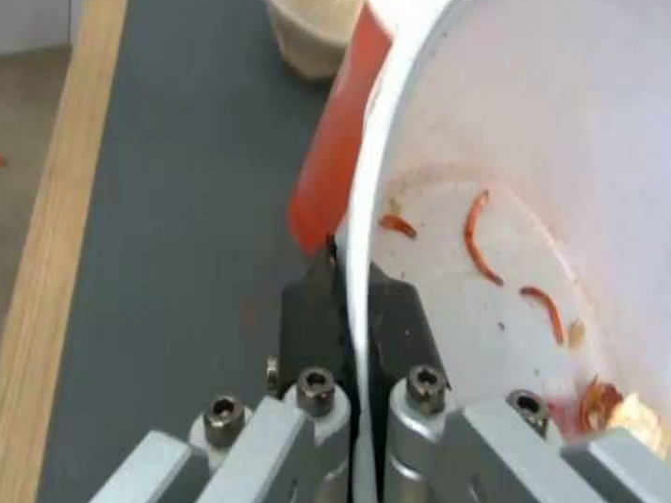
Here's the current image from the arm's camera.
1. I'd like the distance from the camera to point 600,215. In centimetres, please.
22.0 centimeters.
2. I'd like the distance from the camera to point 319,337. In centimetres, please.
10.2 centimeters.
3. I'd like the distance from the camera to point 242,50. In centimetres, please.
52.7 centimeters.
4. I'd like the distance from the camera to point 646,152. In centimetres, please.
20.5 centimeters.
5. I'd like the distance from the camera to point 181,5. In centimetres, please.
51.5 centimeters.
6. I'd like the distance from the camera to point 134,60. In centimetres, please.
43.8 centimeters.
